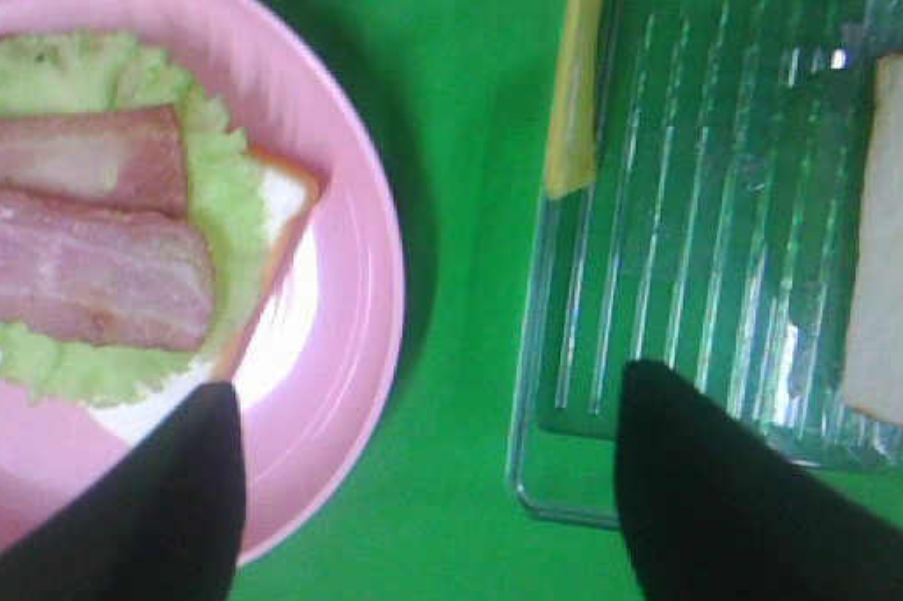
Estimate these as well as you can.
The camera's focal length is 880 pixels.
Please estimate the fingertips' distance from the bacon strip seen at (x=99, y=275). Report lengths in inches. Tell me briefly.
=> The distance separating the bacon strip seen at (x=99, y=275) from the fingertips is 7.6 in.
